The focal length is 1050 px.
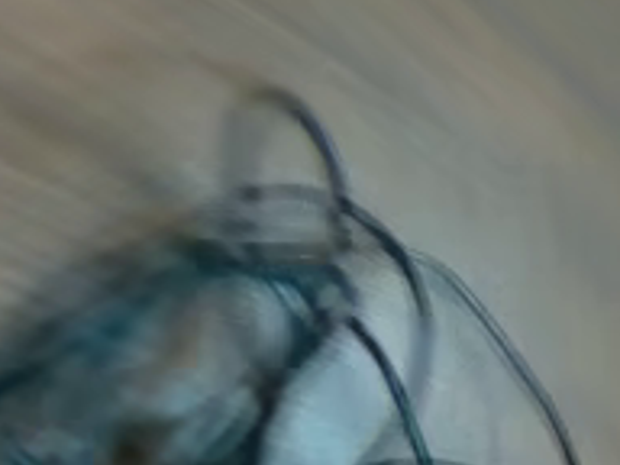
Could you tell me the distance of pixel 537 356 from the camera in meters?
0.392

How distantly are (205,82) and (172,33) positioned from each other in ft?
0.054

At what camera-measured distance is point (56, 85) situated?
0.260m

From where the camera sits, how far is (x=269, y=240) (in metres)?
0.308

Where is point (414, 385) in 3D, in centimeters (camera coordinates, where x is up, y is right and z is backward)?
(-5.1, 3.6, -35.7)

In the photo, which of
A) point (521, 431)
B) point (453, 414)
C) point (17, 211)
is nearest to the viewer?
point (17, 211)

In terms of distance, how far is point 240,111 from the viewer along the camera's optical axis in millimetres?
292

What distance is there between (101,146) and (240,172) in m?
0.042

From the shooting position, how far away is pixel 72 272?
0.275m

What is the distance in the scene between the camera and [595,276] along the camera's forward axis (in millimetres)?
402

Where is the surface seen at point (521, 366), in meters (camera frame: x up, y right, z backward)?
(-0.049, 0.078, -0.387)

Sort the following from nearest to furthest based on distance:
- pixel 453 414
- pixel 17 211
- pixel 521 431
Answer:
pixel 17 211, pixel 453 414, pixel 521 431

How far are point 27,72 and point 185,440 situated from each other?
0.115 m

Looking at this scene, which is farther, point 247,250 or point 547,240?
point 547,240

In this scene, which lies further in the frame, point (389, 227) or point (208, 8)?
point (389, 227)

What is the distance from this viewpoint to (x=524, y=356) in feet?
1.269

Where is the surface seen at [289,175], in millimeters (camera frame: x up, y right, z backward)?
(17, -5, -307)

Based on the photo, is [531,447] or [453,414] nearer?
[453,414]

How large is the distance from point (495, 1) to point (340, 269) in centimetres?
10.2

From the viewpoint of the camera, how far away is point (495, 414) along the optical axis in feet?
1.265

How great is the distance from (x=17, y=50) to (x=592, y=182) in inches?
8.77

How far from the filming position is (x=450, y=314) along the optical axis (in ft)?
1.177

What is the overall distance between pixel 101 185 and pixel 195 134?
29mm
